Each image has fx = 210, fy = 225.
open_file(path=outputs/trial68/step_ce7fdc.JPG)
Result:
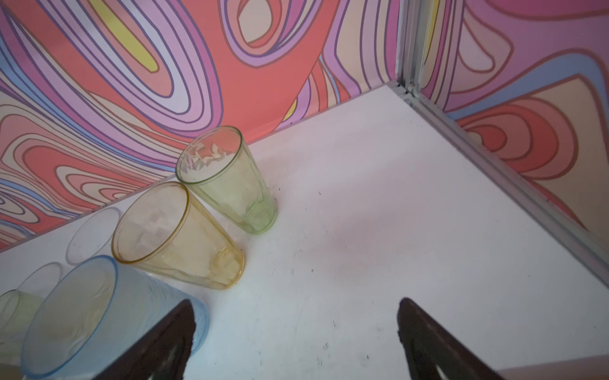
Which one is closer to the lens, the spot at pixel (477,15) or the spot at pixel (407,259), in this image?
the spot at pixel (407,259)

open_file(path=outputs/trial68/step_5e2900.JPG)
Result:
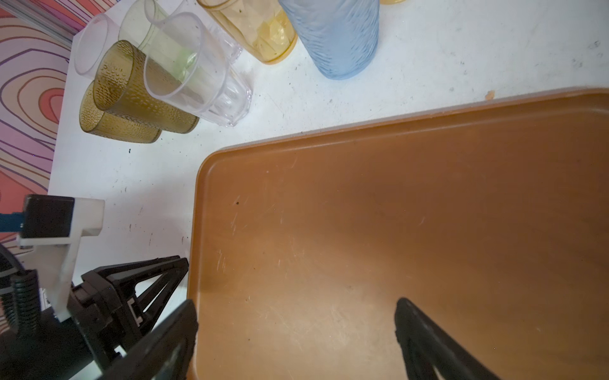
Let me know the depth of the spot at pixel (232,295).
~9.4 inches

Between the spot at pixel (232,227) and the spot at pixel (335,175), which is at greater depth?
the spot at pixel (232,227)

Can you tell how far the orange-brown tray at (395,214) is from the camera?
~7.2 inches

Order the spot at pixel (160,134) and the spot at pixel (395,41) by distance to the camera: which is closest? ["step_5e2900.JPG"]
the spot at pixel (395,41)

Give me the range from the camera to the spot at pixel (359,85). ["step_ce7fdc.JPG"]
~18.0 inches

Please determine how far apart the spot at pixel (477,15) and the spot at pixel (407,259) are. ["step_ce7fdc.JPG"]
~12.4 inches

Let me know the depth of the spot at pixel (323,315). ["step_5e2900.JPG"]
~7.7 inches

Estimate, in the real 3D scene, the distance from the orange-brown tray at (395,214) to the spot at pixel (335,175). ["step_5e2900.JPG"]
~2.5 inches

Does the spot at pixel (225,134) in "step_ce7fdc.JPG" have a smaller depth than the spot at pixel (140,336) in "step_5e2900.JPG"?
no

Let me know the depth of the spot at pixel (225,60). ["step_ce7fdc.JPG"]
~14.9 inches

